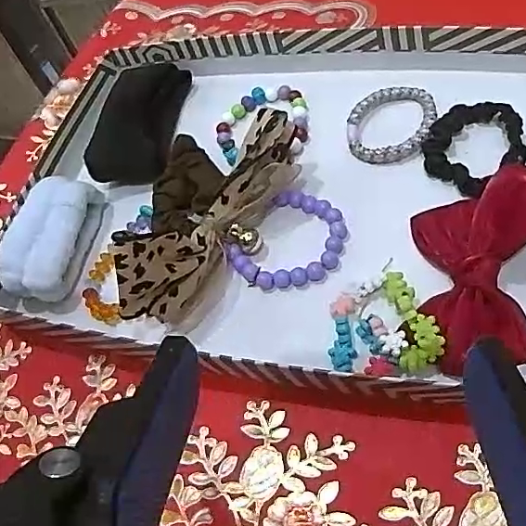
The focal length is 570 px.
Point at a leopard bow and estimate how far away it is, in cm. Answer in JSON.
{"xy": [165, 273], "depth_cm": 27.4}
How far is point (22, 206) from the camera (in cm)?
33.0
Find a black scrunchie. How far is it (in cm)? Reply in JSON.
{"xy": [468, 113], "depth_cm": 33.5}
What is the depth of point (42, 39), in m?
1.22
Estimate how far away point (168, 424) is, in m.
0.10
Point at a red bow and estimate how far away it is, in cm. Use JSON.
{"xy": [468, 239], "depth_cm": 27.5}
